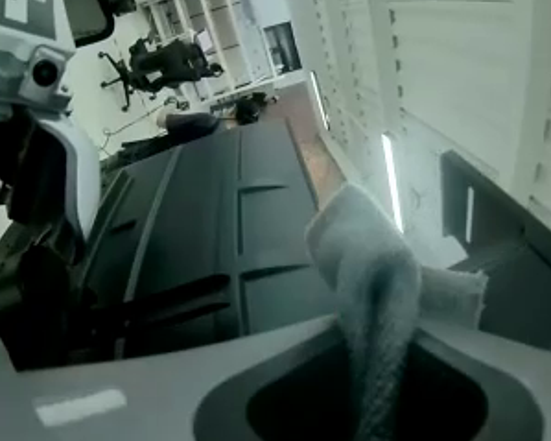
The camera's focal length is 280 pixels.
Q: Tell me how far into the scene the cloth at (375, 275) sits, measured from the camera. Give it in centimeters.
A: Approx. 8.6 cm
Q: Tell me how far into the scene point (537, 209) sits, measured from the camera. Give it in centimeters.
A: Approx. 115.3 cm
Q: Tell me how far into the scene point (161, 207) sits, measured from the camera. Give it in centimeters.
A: Approx. 45.0 cm
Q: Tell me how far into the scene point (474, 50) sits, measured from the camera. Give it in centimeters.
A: Approx. 117.6 cm
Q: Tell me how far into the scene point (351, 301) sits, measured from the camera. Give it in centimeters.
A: Approx. 8.8 cm
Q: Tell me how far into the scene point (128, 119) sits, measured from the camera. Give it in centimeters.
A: Approx. 328.6 cm
